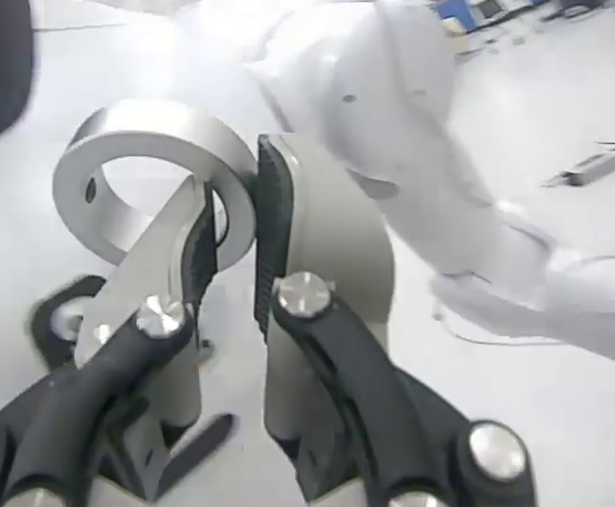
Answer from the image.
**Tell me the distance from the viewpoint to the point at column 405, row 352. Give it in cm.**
approx. 233.0 centimeters

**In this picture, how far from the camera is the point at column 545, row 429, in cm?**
approx. 168.3 centimeters

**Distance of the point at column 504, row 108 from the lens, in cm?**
approx. 468.7 centimeters

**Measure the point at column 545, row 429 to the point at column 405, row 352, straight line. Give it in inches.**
approx. 27.7 inches

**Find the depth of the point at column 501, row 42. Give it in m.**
approx. 5.737 meters

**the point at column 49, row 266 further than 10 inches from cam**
no

